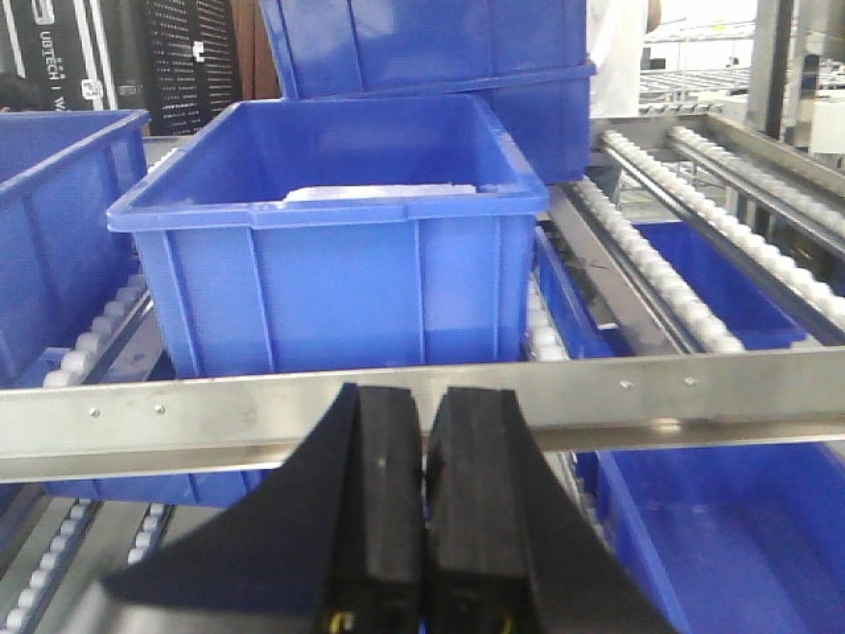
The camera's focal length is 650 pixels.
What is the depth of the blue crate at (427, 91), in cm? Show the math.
Actual size ≈ 43.7 cm
Edges: (284, 91), (588, 91)
Size in the image = 588 - 284 = 304 px
Distance = focal length * actual size / size in the image = 650 * 43.7 / 304 = 93.4 cm
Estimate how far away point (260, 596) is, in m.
0.061
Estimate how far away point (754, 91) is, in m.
1.296
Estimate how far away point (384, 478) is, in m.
0.095
